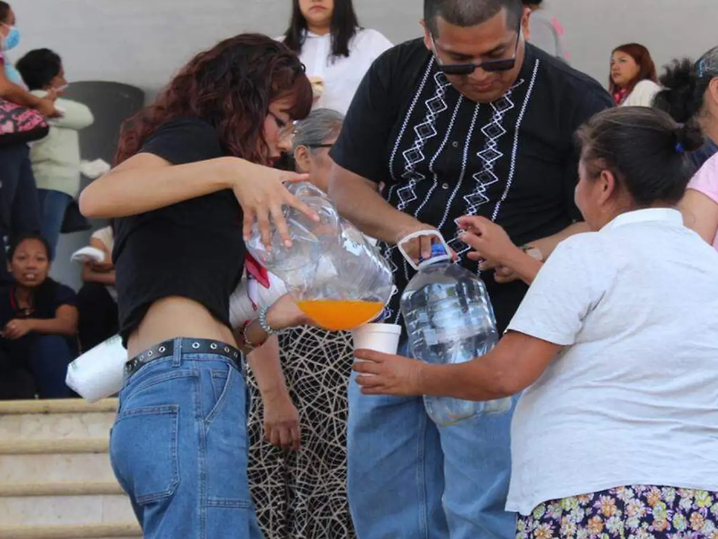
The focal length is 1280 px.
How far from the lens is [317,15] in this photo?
5495 millimetres

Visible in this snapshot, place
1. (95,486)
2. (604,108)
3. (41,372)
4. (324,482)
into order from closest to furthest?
(604,108), (324,482), (95,486), (41,372)

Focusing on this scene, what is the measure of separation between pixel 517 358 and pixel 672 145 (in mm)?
571

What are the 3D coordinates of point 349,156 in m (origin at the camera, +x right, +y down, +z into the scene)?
(-0.02, -0.29, 3.31)

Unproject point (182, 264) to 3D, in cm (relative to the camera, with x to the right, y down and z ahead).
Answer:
(-34, -1, 247)

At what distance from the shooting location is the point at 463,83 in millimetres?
3086

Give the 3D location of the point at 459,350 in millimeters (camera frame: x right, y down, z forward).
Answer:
(254, 204, 3213)

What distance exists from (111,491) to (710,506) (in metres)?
3.10

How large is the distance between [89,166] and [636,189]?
6815 mm

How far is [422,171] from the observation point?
3195 millimetres

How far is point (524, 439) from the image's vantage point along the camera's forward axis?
2.54m

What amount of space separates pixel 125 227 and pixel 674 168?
3.69 ft

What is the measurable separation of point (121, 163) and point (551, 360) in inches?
36.6

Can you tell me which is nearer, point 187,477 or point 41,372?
point 187,477

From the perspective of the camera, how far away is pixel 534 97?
313cm

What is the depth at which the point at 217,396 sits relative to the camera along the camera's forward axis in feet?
7.91

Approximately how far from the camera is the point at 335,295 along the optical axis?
286cm

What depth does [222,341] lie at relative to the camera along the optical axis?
2.47m

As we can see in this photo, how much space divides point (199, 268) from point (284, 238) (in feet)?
0.58

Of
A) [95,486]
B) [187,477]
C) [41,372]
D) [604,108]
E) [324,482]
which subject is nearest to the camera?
[187,477]

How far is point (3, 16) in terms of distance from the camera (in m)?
7.23

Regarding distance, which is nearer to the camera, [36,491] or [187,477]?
[187,477]

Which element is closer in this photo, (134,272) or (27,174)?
(134,272)
